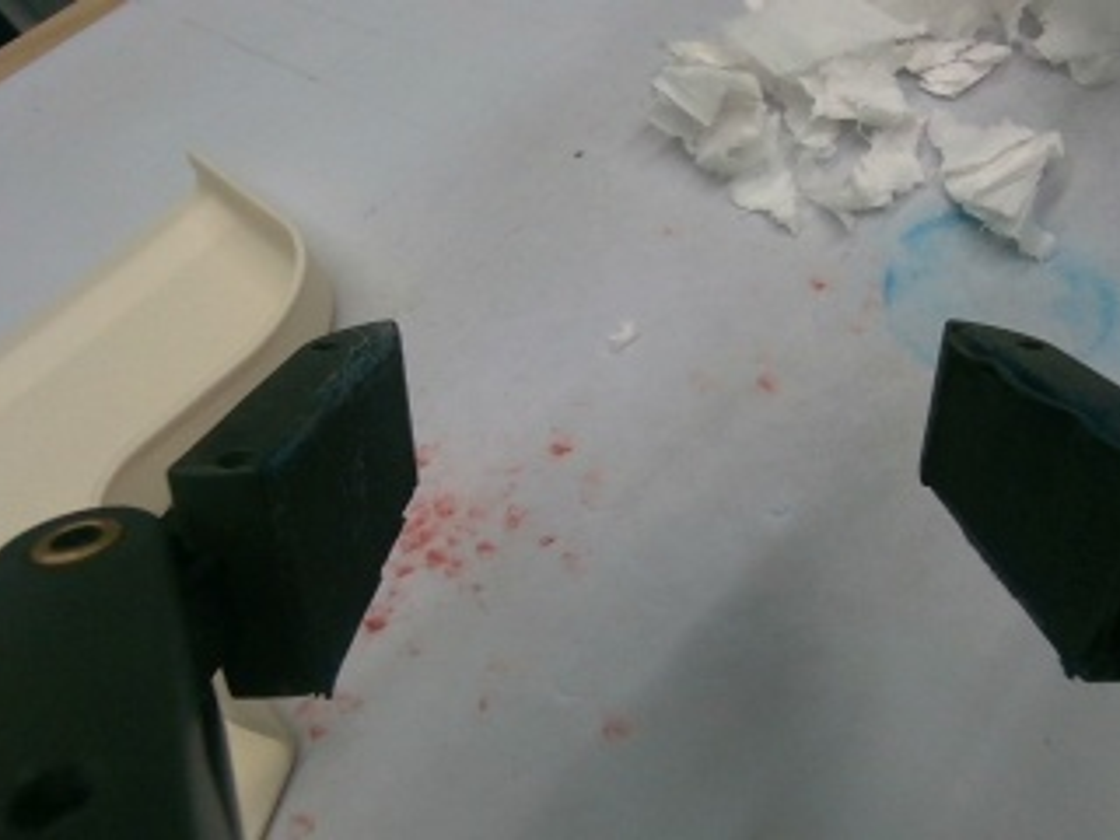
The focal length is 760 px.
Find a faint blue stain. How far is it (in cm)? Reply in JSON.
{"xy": [957, 274], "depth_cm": 16.6}
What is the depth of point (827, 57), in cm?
21.3
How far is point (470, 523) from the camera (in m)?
0.157
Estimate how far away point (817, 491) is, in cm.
14.5
